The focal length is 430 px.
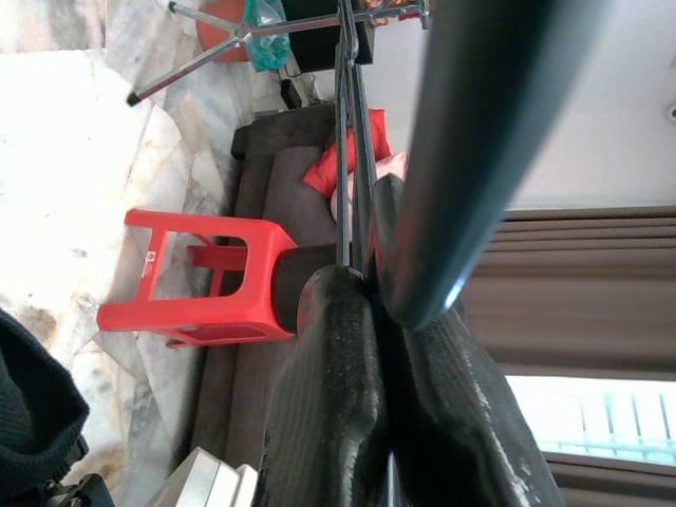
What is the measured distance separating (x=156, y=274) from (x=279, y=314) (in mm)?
316

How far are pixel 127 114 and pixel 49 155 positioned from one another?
26.7cm

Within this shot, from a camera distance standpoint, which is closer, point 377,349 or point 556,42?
point 556,42

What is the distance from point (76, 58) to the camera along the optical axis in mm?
1000

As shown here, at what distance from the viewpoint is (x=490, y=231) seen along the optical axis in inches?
2.43

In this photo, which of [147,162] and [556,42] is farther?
[147,162]

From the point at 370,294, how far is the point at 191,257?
1.325 metres

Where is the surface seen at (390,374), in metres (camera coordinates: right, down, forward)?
(0.008, 0.019, 0.066)

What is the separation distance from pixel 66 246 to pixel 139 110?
447 mm

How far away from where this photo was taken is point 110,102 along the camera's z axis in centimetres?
108.0

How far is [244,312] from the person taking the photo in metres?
0.890

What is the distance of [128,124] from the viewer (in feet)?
3.711

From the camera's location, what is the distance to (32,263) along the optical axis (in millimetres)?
883

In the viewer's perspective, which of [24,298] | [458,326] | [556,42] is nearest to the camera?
[556,42]

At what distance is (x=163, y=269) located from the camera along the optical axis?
120.4cm

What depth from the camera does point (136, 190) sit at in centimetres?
114.7

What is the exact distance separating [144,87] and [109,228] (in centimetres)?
42.9

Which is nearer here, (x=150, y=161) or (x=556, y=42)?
(x=556, y=42)

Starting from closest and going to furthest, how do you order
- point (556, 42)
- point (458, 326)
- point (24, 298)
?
point (556, 42)
point (458, 326)
point (24, 298)

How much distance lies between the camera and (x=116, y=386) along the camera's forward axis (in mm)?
1037

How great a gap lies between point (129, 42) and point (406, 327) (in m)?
1.367

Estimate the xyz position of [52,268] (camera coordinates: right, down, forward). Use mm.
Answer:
(-619, 32, 919)

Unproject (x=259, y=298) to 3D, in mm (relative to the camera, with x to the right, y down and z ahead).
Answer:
(-167, 93, 893)
